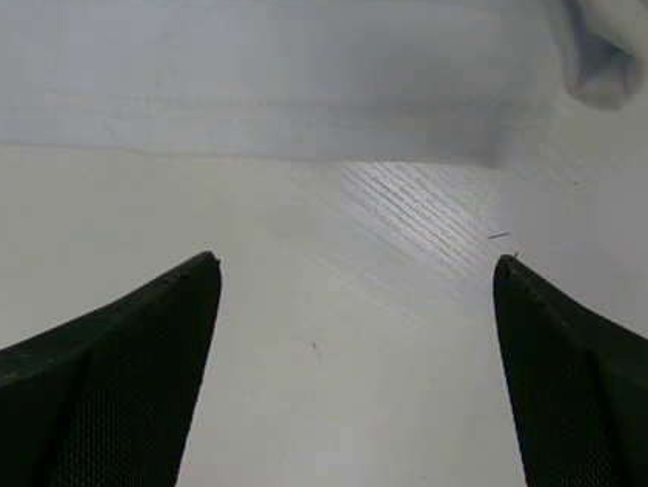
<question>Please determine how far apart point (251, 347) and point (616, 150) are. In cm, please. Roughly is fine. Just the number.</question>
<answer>17</answer>
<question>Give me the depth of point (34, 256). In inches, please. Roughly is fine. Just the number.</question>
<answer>10</answer>
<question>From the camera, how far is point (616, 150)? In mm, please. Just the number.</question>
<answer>199</answer>
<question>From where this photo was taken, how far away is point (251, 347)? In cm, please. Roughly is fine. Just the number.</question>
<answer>28</answer>
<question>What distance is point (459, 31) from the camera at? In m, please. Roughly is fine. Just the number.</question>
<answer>0.18</answer>
